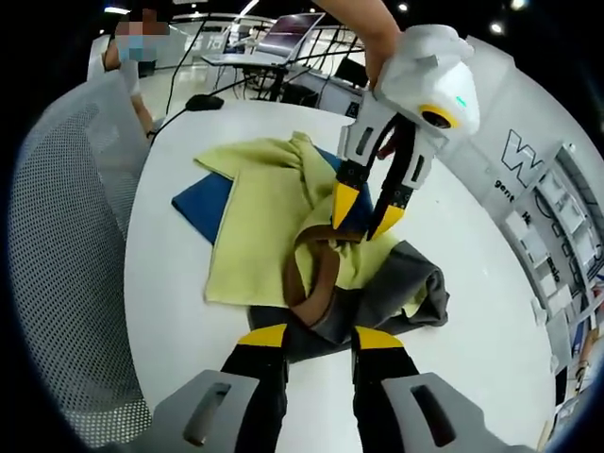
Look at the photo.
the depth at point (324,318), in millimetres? 150 mm
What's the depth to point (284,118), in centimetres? 43.2 cm
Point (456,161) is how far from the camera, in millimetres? 1127 mm
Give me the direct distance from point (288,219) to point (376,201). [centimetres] 16.7 cm
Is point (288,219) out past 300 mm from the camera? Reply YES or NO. NO
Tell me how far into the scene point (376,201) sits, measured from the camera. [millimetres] 312 mm
